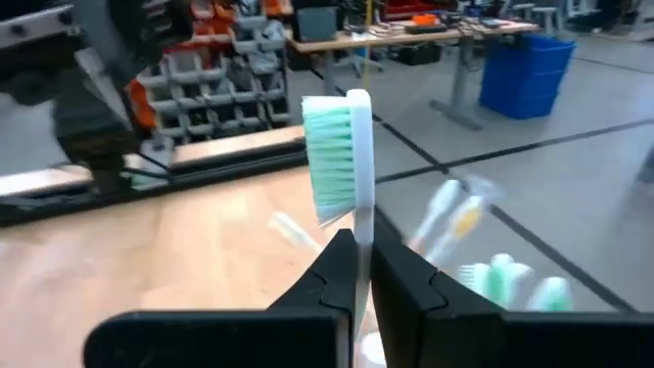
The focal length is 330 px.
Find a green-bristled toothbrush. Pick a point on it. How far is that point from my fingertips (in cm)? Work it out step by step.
Where the fingertips would meet: at (360, 240), depth ~ 10.9 cm
Green-bristled toothbrush: at (337, 117), depth ~ 8.6 cm
Forward = object depth - fingertip depth = 8.6 - 10.9 = -2.3 cm
Right of the fingertips ~ -0.8 cm
Down from the fingertips ~ -3.6 cm
Total distance = sqrt(forward**2 + right**2 + down**2) = sqrt((-2.3)**2 + (-0.8)**2 + (-3.6)**2) = 4.3 cm
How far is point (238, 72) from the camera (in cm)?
208.4
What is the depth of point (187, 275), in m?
0.40
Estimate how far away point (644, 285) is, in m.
1.33
